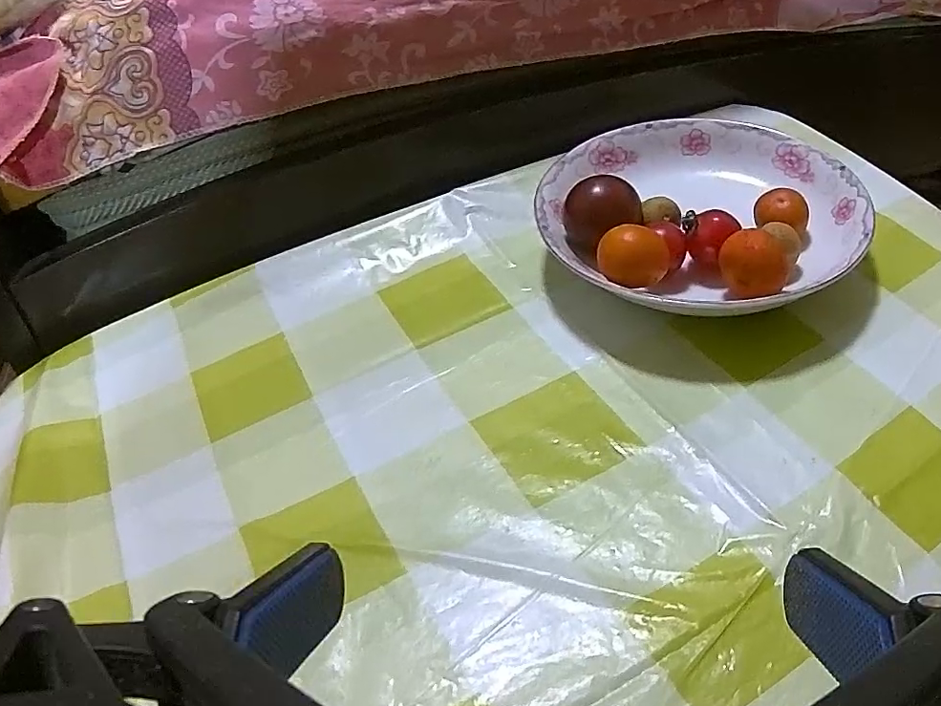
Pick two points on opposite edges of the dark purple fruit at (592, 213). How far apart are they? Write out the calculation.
Real span ~ 4.2 cm
Opposite edges: (566, 232), (632, 187)
Span in the image = sqrt((632 - 566)**2 + (232 - 187)**2) = 80 px
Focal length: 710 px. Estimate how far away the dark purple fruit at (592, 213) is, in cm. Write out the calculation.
Depth = focal length * real span / span in the image = 710 * 4.2 / 80 = 37.3 cm
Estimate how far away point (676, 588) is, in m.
0.247
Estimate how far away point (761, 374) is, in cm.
31.8
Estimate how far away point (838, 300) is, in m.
0.348
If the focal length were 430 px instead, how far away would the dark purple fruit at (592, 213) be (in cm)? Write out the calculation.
Depth = focal length * real span / span in the image = 430 * 4.2 / 80 = 22.6 cm
